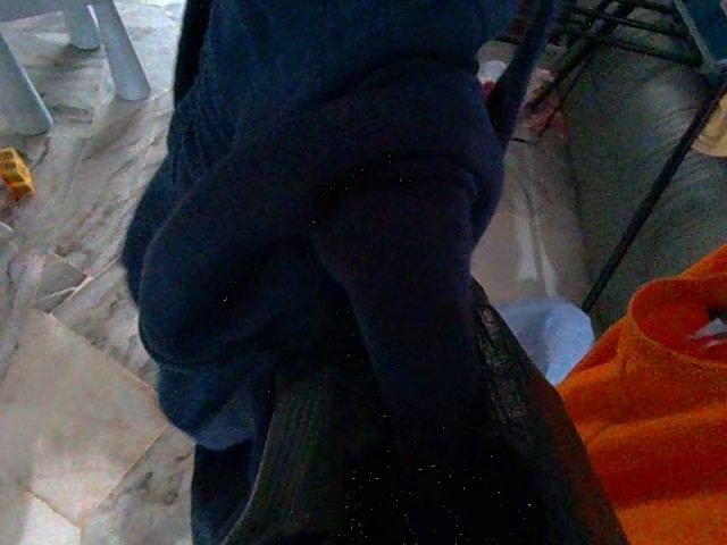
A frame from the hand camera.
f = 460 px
**whats closer to the camera the point at (673,194) or the point at (342,145)**
The point at (342,145) is in front.

**Give me the range from the camera to the point at (291,30).**
Somewhere near 6.9 centimetres.

**Determine the distance from the point at (342,145) to the point at (419,84).**
Looks like 1.4 centimetres.

**Tell me the distance from the camera to the point at (570,203).**
I'd estimate 112.0 centimetres.

**Tell me by how much the point at (558,270) is farther from the camera than the point at (419,84).**
93.6 centimetres behind.

**How far is the point at (8,225) from where the picture was taken?**
Its depth is about 86.5 centimetres.

